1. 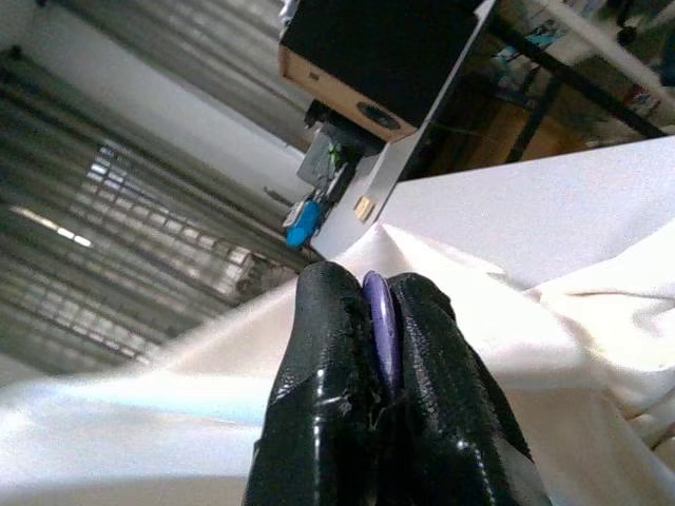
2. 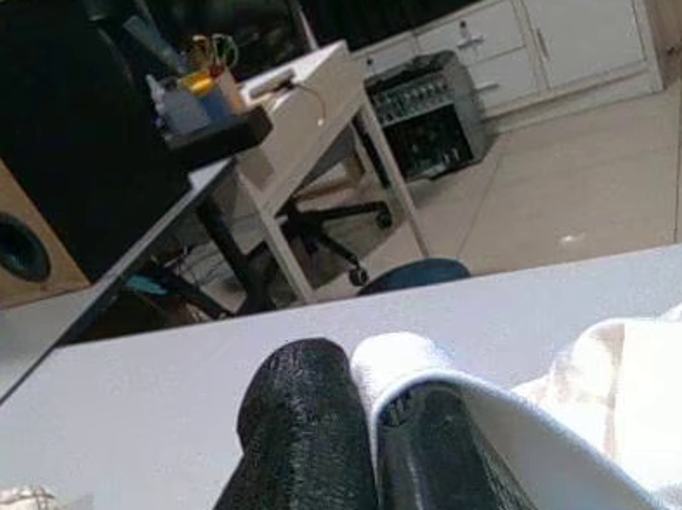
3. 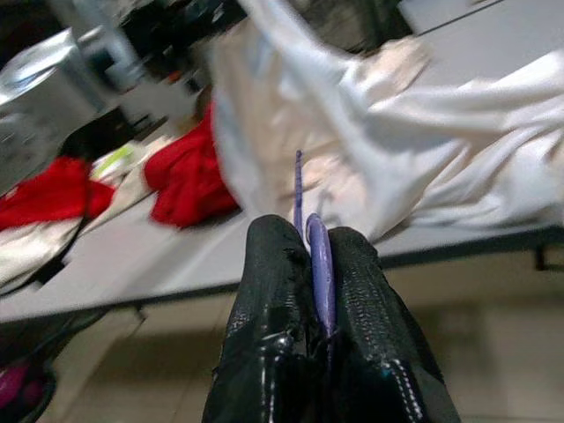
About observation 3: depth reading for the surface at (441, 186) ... 24.5 centimetres
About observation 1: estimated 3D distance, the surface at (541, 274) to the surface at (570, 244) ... 3.0 centimetres
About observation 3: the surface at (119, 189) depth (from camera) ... 73.7 centimetres
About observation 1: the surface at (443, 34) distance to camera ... 88.6 centimetres
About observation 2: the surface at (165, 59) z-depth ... 120.7 centimetres
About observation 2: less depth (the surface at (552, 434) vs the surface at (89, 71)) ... the surface at (552, 434)
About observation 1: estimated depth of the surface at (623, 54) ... 92.3 centimetres
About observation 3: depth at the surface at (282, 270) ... 6.7 centimetres
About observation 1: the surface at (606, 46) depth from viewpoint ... 92.1 centimetres
